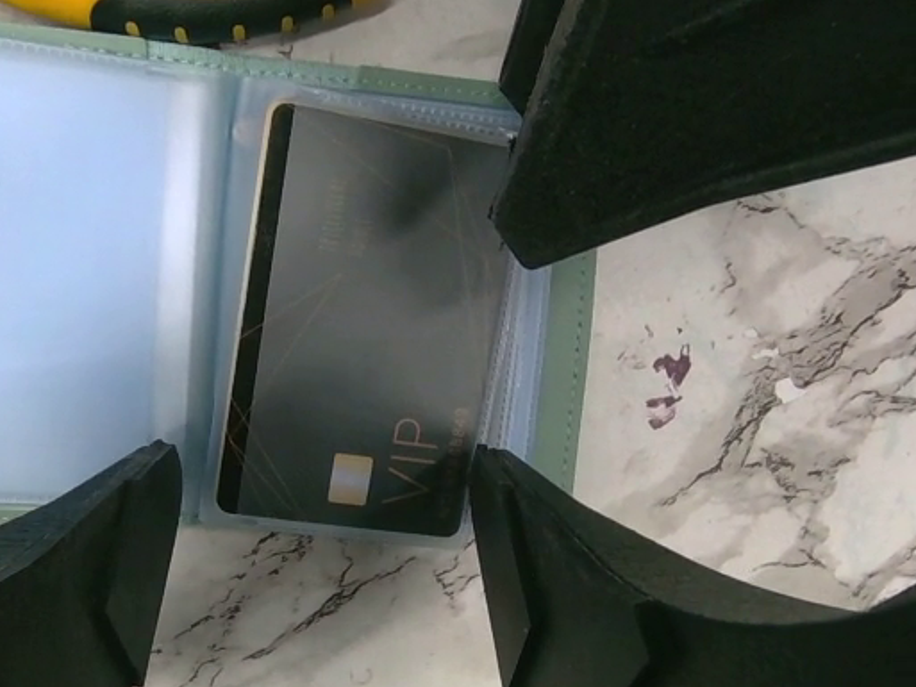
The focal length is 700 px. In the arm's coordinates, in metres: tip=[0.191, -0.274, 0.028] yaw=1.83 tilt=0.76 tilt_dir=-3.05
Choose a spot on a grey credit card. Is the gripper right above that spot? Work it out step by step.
Grey credit card: at (379, 259)
Spot straight below the gripper: (323, 463)
Offset right in the image ≈ 0.011 m
Offset up in the image ≈ 0.043 m
Image right, in the arm's axes = (cos(yaw), sin(yaw)) = (cos(1.83), sin(1.83)) = (-0.256, 0.967)
Image up, in the arm's axes = (-sin(yaw), cos(yaw)) = (-0.967, -0.256)
Move = offset right · image right + offset up · image up = 0.011 · (-0.256, 0.967) + 0.043 · (-0.967, -0.256) = (-0.044, 0.000) m
Target = tip + move = (0.191, -0.274) + (-0.044, 0.000) = (0.147, -0.274) m
Length of the move = √((-0.044)² + 0.000²) = 0.044 m
Lined up (within 0.02 m)? 0.044 ≥ 0.02, so no
